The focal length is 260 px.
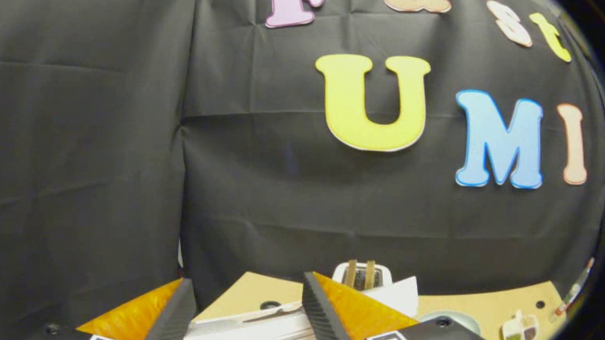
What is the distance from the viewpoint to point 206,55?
876mm

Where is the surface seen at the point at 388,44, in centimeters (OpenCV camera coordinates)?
(29.2, -43.2, 66.2)

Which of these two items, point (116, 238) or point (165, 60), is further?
point (165, 60)

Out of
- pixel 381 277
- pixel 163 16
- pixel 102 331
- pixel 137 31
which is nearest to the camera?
pixel 102 331

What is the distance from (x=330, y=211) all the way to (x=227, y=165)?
1.281 ft

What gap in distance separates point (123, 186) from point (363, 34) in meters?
0.966

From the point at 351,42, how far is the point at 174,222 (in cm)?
99.0

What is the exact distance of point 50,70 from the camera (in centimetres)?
35.6

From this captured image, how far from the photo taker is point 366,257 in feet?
2.365

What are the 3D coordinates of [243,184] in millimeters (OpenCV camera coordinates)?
(-194, 57, 814)

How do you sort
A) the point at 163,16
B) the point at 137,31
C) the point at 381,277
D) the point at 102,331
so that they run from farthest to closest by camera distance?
the point at 163,16 > the point at 137,31 > the point at 381,277 > the point at 102,331

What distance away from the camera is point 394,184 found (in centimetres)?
68.8

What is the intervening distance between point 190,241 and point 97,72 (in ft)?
2.619

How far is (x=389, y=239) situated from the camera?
0.698 metres

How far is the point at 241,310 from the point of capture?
58.1cm

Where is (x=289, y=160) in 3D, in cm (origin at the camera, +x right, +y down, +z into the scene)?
(-4.0, -3.3, 76.8)

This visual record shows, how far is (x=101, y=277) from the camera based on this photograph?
0.548 meters

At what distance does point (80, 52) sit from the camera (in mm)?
436

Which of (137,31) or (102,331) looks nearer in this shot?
(102,331)

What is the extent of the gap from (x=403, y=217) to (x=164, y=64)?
1019mm

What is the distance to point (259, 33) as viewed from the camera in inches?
31.97

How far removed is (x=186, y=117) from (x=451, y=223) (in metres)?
1.023

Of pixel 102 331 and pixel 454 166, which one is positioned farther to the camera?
pixel 454 166
